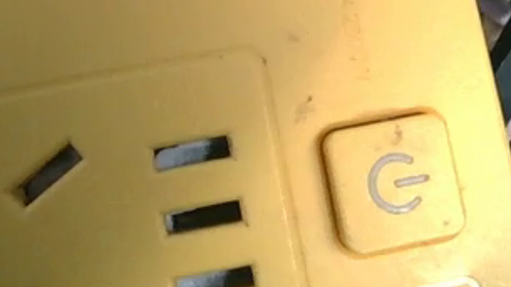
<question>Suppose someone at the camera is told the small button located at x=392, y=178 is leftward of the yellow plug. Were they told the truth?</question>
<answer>no</answer>
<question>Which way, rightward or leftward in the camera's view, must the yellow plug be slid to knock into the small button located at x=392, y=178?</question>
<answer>rightward</answer>
